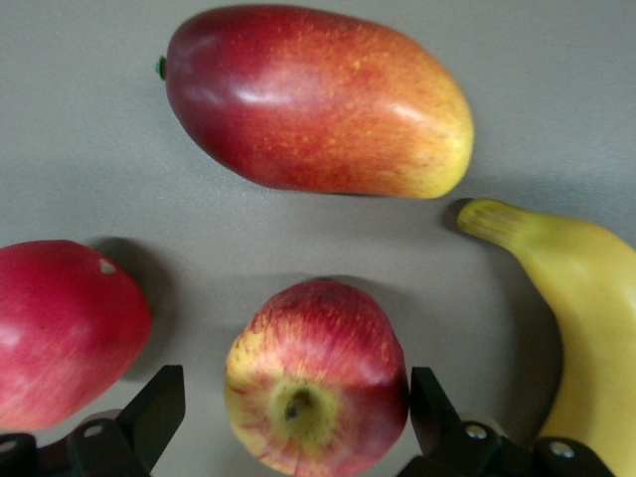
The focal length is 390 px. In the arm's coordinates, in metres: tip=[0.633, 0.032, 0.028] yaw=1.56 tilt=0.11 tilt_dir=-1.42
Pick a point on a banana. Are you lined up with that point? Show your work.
Banana: at (586, 298)
Going straight down, the gripper lands at: (297, 388)
Gap right in the picture ≈ 0.116 m
Gap up in the picture ≈ 0.039 m
Picture right, in the arm's axes = (cos(yaw), sin(yaw)) = (cos(1.56), sin(1.56)) = (0.011, 1.000)
Picture up, in the arm's axes = (-sin(yaw), cos(yaw)) = (-1.000, 0.011)
Move = gap right × picture right + gap up × picture up = 0.116 × (0.011, 1.000) + 0.039 × (-1.000, 0.011) = (-0.038, 0.116) m
Target = tip + move = (0.633, 0.032) + (-0.038, 0.116) = (0.595, 0.148) m
Length of the move = √((-0.038)² + 0.116²) = 0.122 m
Lined up (within 0.02 m)? 0.122 ≥ 0.02, so no
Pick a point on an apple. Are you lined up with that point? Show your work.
Apple: at (313, 379)
Going straight down, the gripper lands at: (297, 388)
Gap right in the picture ≈ 0.012 m
Gap up in the picture ≈ 0.018 m
Picture right, in the arm's axes = (cos(yaw), sin(yaw)) = (cos(1.56), sin(1.56)) = (0.011, 1.000)
Picture up, in the arm's axes = (-sin(yaw), cos(yaw)) = (-1.000, 0.011)
Move = gap right × picture right + gap up × picture up = 0.012 × (0.011, 1.000) + 0.018 × (-1.000, 0.011) = (-0.018, 0.012) m
Target = tip + move = (0.633, 0.032) + (-0.018, 0.012) = (0.615, 0.044) m
Length of the move = √((-0.018)² + 0.012²) = 0.022 m
Lined up (within 0.02 m)? 0.022 ≥ 0.02, so no
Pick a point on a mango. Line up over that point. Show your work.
Mango: at (318, 99)
Going straight down, the gripper lands at: (297, 388)
Gap right in the picture ≈ 0.015 m
Gap up in the picture ≈ 0.112 m
Picture right, in the arm's axes = (cos(yaw), sin(yaw)) = (cos(1.56), sin(1.56)) = (0.011, 1.000)
Picture up, in the arm's axes = (-sin(yaw), cos(yaw)) = (-1.000, 0.011)
Move = gap right × picture right + gap up × picture up = 0.015 × (0.011, 1.000) + 0.112 × (-1.000, 0.011) = (-0.112, 0.016) m
Target = tip + move = (0.633, 0.032) + (-0.112, 0.016) = (0.521, 0.048) m
Length of the move = √((-0.112)² + 0.016²) = 0.113 m
Lined up already (within 0.02 m)? 0.113 ≥ 0.02, so no
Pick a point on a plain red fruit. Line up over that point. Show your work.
Plain red fruit: at (60, 328)
Going straight down, the gripper lands at: (297, 388)
Gap right in the picture ≈ -0.083 m
Gap up in the picture ≈ 0.034 m
Picture right, in the arm's axes = (cos(yaw), sin(yaw)) = (cos(1.56), sin(1.56)) = (0.011, 1.000)
Picture up, in the arm's axes = (-sin(yaw), cos(yaw)) = (-1.000, 0.011)
Move = gap right × picture right + gap up × picture up = -0.083 × (0.011, 1.000) + 0.034 × (-1.000, 0.011) = (-0.035, -0.083) m
Target = tip + move = (0.633, 0.032) + (-0.035, -0.083) = (0.598, -0.051) m
Length of the move = √((-0.035)² + (-0.083)²) = 0.090 m
Lined up already (within 0.02 m)? 0.090 ≥ 0.02, so no
